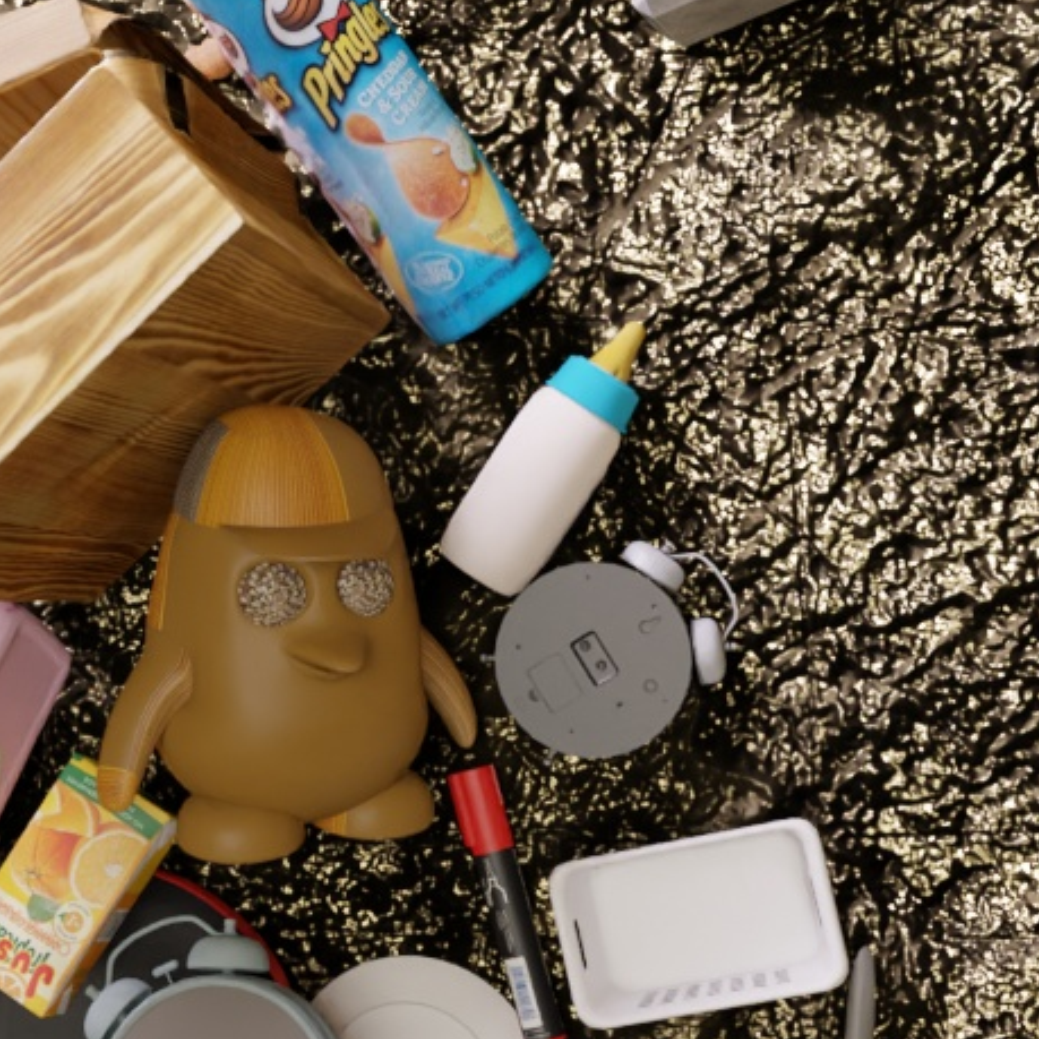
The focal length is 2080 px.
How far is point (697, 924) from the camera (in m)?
0.97
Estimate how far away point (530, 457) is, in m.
0.99
